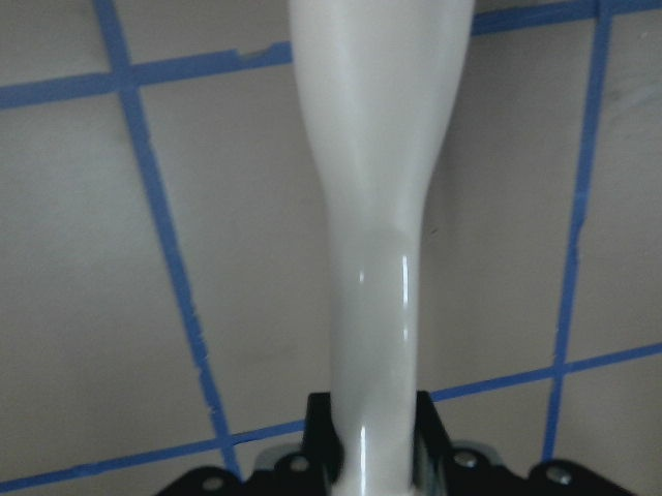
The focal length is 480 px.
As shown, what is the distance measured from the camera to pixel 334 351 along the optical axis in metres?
0.124

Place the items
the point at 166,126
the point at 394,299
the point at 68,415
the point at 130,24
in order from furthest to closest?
1. the point at 68,415
2. the point at 166,126
3. the point at 130,24
4. the point at 394,299

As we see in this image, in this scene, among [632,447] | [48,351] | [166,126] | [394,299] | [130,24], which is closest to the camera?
[394,299]

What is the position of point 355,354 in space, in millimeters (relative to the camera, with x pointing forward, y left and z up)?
(119, -4, -27)

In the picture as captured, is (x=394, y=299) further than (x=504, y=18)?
No

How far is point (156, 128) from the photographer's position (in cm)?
23.7

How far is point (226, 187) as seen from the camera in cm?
25.6

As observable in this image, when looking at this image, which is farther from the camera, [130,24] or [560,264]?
[560,264]

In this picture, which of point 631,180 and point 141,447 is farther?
point 141,447

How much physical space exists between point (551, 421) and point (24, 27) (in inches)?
16.52

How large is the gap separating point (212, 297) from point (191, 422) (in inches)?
3.89

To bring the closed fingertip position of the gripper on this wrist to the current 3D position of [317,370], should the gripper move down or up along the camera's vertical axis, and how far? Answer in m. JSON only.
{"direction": "down", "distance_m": 0.024}

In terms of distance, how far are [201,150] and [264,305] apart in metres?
0.100

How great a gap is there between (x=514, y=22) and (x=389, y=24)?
178 millimetres

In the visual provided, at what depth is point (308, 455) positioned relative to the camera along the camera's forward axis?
4.57 inches

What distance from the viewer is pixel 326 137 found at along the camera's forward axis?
0.364 ft

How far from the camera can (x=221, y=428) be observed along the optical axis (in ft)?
1.071

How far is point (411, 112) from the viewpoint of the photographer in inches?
4.17

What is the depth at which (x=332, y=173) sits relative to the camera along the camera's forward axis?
0.372 feet

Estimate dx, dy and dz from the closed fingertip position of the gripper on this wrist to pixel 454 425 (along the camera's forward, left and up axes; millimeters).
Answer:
(200, -77, -76)

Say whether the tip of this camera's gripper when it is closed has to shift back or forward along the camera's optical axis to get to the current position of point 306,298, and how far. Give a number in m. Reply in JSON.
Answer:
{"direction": "forward", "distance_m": 0.134}

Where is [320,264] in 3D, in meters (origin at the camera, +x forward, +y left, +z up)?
(0.284, 0.010, -0.011)

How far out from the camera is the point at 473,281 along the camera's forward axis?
0.307 meters

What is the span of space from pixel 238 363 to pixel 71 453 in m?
0.130

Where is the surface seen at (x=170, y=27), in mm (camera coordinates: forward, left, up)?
(220, 77, 100)

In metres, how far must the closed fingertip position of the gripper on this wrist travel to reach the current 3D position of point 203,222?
0.151

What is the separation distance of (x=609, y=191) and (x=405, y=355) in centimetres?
23.7
